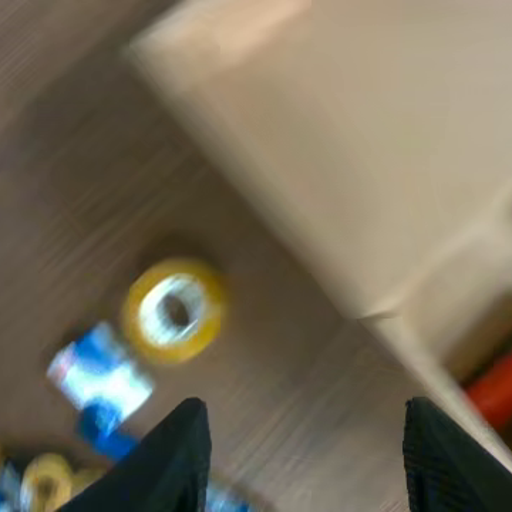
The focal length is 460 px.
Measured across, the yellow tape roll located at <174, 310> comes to 0.063 metres.
